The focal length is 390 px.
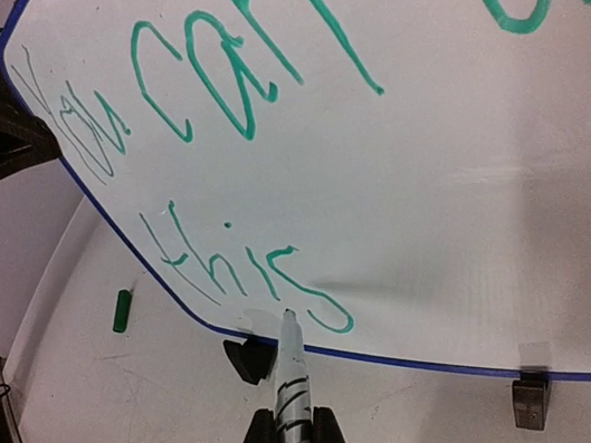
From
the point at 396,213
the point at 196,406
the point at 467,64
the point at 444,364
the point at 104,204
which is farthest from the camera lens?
the point at 196,406

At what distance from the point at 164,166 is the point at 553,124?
0.126m

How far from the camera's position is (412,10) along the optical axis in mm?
66

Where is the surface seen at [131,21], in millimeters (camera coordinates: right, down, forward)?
(-48, -59, 97)

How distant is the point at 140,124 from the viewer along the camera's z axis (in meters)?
0.128

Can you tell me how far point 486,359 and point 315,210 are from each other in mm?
93

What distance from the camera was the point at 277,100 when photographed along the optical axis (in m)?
0.096

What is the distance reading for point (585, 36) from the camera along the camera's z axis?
53 millimetres

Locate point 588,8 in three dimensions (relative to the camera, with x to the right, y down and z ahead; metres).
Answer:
(0.054, -0.040, 0.049)

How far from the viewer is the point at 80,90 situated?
13.0cm

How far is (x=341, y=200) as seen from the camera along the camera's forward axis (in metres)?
0.112

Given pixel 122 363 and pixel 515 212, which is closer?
pixel 515 212

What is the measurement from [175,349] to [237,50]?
253 millimetres

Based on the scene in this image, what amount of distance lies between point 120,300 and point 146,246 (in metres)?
0.186

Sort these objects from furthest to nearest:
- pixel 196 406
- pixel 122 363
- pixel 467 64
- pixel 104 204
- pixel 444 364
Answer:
pixel 122 363
pixel 196 406
pixel 104 204
pixel 444 364
pixel 467 64

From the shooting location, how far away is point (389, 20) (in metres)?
0.070

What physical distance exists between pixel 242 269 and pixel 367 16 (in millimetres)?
120

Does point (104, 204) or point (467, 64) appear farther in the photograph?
point (104, 204)

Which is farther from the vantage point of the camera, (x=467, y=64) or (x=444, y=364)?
(x=444, y=364)

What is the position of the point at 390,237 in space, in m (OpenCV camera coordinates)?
(0.028, 0.005, 0.113)

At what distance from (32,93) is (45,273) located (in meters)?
0.532

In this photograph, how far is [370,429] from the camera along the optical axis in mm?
174

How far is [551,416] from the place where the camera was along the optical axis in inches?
5.04
